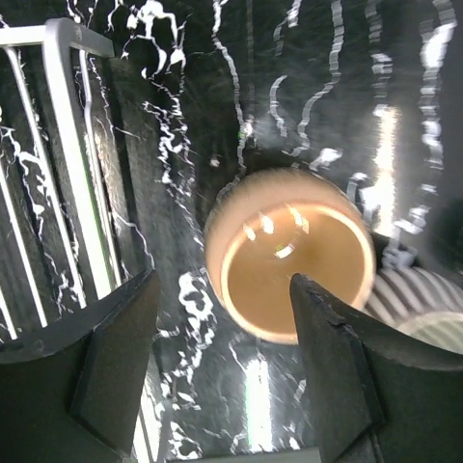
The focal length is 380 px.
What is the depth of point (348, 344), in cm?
8.3
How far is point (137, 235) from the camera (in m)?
0.287
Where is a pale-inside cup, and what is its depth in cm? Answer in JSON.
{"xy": [307, 238], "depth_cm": 27.8}
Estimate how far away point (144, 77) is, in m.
0.249
